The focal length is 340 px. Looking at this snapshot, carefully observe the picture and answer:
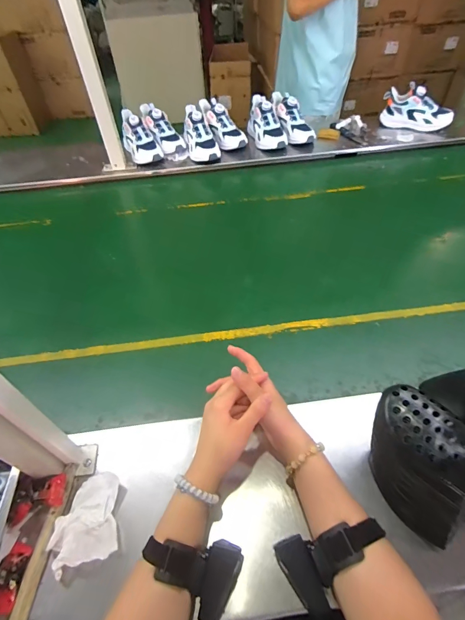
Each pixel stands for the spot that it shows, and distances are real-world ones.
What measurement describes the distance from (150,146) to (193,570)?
3.427 feet

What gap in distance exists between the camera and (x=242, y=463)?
468 millimetres

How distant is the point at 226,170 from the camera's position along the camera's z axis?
110.5 cm

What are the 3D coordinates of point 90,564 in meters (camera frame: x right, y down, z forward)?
(-0.173, 0.310, 0.414)

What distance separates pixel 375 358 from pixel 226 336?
0.269 m

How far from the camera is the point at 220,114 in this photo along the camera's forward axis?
1079 millimetres

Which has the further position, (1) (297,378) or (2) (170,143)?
(2) (170,143)

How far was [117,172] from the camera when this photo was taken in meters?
1.064

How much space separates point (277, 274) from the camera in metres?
0.768

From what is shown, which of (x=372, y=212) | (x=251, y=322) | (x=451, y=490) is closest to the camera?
(x=451, y=490)

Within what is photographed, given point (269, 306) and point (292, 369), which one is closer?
point (292, 369)

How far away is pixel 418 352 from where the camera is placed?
24.13 inches

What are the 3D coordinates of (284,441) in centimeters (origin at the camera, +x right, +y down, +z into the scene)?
(6.4, 16.2, 41.9)

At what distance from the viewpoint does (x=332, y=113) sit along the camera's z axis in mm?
1264

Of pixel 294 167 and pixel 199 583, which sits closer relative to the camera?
pixel 199 583

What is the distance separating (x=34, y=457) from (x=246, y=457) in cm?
27.2

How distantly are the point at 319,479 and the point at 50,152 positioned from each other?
121.6cm

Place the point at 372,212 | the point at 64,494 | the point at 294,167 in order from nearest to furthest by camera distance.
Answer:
the point at 64,494
the point at 372,212
the point at 294,167

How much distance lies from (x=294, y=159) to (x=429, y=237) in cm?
47.6

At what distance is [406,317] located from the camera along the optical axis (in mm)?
653

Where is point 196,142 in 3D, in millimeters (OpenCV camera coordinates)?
(-109, -511, 1038)

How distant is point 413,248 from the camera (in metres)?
0.910

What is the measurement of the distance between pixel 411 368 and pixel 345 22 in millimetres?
1146
